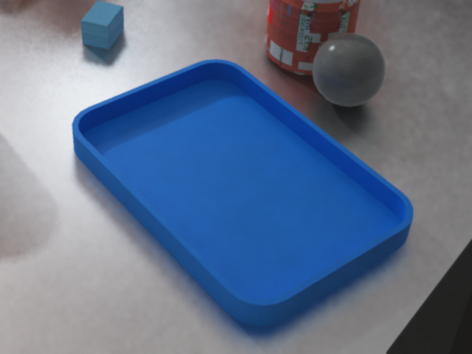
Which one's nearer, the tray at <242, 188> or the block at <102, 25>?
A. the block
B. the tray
B.

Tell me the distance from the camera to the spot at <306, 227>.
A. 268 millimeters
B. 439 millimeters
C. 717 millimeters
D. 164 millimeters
C.

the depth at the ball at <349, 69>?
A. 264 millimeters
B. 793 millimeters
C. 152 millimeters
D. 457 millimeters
B.

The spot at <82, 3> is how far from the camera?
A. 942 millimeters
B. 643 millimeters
A.

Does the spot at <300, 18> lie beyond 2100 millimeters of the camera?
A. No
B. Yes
A.

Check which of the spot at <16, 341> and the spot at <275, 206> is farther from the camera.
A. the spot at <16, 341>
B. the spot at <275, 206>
B.

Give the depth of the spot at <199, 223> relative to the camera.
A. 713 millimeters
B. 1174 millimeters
A.

